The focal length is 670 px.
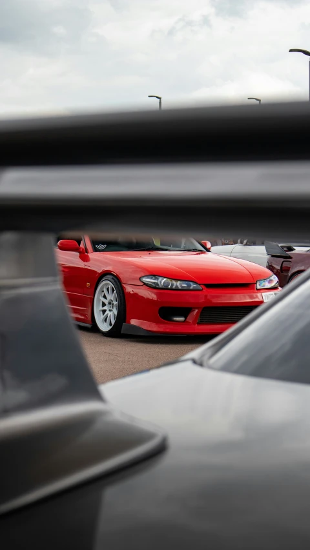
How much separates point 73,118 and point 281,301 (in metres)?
1.35

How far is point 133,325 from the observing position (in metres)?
6.68

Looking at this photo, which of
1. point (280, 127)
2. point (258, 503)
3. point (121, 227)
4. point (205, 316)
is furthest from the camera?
point (205, 316)

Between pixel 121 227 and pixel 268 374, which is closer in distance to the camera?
pixel 121 227

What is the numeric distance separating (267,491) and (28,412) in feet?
1.29

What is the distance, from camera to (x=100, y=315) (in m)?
7.20

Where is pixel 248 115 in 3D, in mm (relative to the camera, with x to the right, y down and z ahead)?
(79, -135, 564)

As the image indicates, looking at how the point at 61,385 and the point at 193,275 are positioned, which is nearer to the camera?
the point at 61,385

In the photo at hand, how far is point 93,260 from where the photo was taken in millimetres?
7375

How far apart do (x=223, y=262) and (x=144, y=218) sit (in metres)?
6.50

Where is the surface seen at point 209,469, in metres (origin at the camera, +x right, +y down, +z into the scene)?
(0.09, 0.32, 1.11)

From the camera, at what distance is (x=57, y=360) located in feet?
3.62

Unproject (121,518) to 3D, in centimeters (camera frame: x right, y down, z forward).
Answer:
(-5, 34, 94)

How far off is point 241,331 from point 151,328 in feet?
15.5

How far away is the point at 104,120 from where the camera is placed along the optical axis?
2.08 feet

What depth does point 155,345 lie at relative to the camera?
6.50m

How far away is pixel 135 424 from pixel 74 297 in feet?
21.0

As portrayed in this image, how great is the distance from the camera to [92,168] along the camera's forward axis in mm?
677

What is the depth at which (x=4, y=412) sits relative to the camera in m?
1.04

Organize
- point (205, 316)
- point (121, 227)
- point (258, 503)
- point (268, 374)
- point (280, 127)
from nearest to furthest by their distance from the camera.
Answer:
point (280, 127)
point (121, 227)
point (258, 503)
point (268, 374)
point (205, 316)

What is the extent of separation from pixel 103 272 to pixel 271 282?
1.79 m

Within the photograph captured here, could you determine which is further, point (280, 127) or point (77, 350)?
point (77, 350)

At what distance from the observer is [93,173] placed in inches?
26.6
